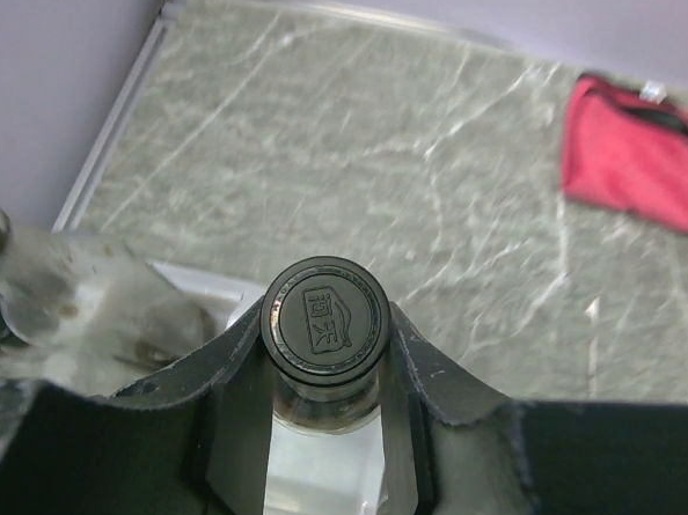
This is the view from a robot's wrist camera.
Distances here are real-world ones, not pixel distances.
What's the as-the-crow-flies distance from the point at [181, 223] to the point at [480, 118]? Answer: 33 centimeters
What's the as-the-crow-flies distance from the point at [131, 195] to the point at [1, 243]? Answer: 30 centimeters
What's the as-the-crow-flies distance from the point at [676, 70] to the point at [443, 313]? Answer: 39 centimeters
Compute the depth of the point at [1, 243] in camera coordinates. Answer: 18 centimeters
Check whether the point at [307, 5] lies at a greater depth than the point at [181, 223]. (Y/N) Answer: Y
